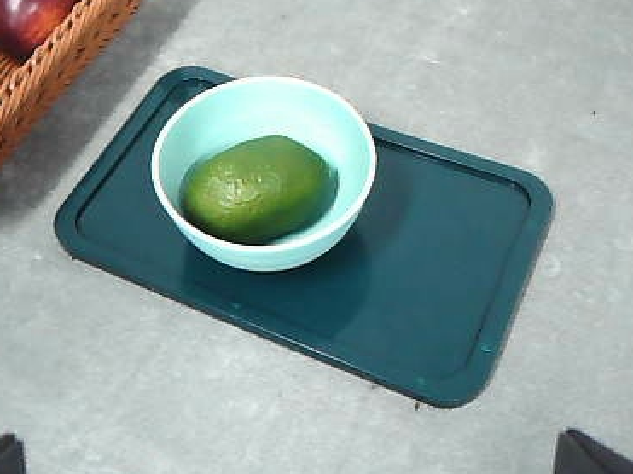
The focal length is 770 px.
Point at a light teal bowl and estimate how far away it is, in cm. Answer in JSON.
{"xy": [263, 96], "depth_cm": 44.7}
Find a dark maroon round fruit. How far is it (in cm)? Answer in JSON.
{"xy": [24, 0], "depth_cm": 48.2}
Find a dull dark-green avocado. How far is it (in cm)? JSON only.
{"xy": [255, 188], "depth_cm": 41.4}
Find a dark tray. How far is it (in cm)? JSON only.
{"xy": [447, 283], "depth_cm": 43.6}
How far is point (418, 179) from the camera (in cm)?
47.7
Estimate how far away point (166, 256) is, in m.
0.454
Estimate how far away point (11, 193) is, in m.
0.487
